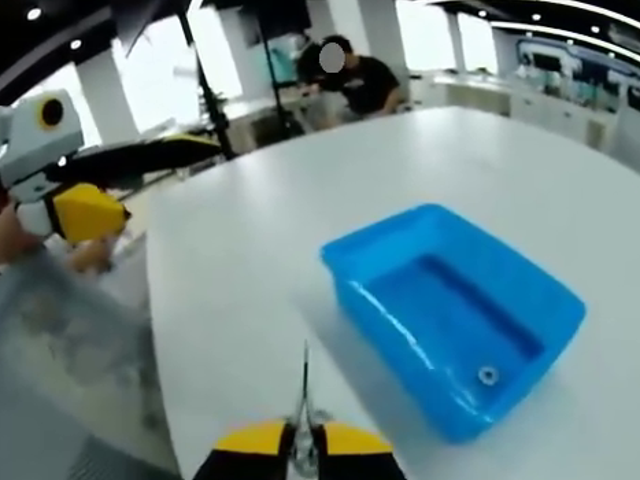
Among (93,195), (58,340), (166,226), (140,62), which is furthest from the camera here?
(140,62)

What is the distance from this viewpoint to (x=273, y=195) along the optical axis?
1.537 ft

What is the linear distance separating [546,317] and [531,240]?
5.98 inches

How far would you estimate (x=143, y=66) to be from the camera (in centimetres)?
296.2

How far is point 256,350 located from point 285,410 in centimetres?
6.0

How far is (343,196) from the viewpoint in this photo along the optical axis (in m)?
0.42

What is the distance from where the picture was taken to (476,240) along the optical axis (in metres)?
0.21

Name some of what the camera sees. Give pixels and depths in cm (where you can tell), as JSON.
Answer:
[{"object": "container", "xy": [452, 309], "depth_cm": 21.3}, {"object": "thin tweezers", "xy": [304, 397]}]

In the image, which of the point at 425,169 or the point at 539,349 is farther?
the point at 425,169

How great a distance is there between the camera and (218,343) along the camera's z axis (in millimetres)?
225

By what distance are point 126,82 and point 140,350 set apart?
14.387 feet

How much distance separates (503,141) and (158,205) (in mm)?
833

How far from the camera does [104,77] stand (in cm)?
278.3

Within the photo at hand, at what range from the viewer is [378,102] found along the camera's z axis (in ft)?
6.06

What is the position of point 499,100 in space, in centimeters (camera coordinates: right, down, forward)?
(196.9, -160.1, 248.9)

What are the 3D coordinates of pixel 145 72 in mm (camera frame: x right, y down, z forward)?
(-2308, -2461, 3020)

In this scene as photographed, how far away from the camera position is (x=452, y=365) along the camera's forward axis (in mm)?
171

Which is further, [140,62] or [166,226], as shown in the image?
[140,62]
